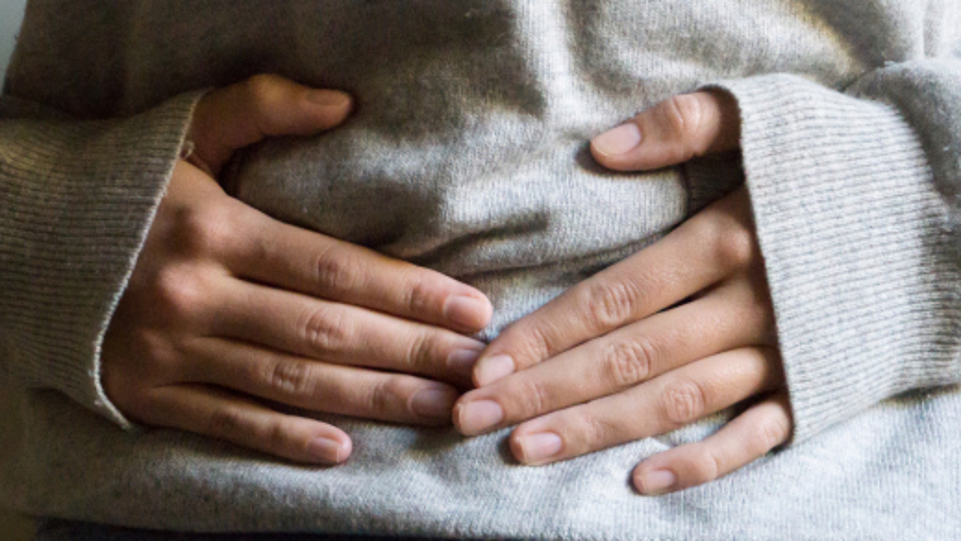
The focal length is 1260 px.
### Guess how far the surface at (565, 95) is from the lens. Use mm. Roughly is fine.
Approx. 382mm

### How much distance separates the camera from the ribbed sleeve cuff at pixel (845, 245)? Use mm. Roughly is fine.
Approx. 375mm

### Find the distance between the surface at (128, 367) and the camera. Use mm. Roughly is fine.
Approx. 415mm

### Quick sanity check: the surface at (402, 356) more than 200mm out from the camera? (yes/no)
Yes

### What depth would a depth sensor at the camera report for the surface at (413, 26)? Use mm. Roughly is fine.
Approx. 384mm

